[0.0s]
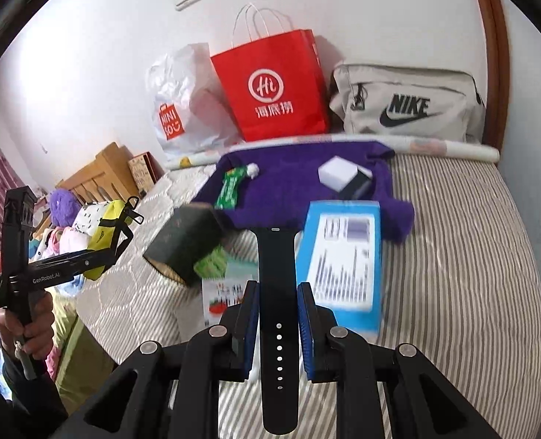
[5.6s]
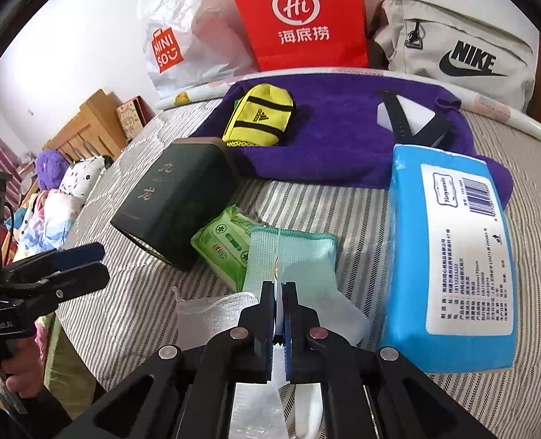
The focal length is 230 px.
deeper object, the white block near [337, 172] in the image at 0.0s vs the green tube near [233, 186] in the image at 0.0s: The green tube
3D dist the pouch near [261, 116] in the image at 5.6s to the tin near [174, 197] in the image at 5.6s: 15.2 centimeters
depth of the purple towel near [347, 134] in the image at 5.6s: 25.0 centimeters
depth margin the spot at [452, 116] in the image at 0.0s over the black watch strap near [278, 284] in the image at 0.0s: 20.1 centimeters
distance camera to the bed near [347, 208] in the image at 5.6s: 19.8 centimeters
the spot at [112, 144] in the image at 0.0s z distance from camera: 84.1 centimeters
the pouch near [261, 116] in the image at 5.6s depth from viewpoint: 25.9 centimeters
